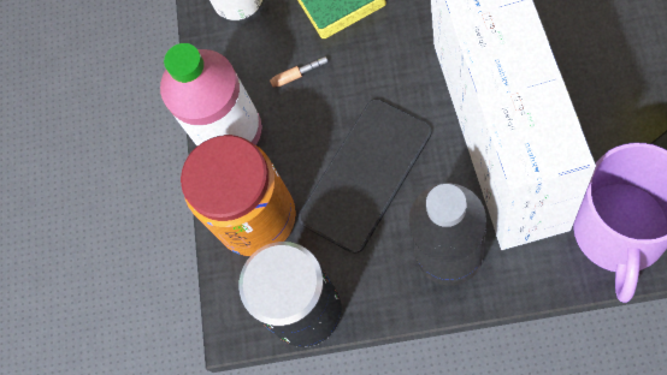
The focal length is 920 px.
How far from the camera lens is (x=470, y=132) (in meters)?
0.800

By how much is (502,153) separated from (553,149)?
0.120ft

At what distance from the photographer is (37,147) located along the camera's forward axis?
1.672 m

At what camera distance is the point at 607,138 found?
2.756 feet

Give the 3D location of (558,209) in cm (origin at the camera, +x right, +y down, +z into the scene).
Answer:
(18.2, 1.8, 74.0)

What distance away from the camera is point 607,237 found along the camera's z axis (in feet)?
2.382

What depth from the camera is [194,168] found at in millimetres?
751

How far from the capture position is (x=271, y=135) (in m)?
0.887

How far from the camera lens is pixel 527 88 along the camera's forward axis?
2.220 ft

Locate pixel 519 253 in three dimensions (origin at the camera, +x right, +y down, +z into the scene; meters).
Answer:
(0.167, 0.059, 0.818)

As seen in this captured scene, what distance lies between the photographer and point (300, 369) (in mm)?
1482

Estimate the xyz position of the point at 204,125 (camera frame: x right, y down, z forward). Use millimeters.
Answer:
(-112, -54, 798)

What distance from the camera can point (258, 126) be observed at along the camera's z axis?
87.7 cm
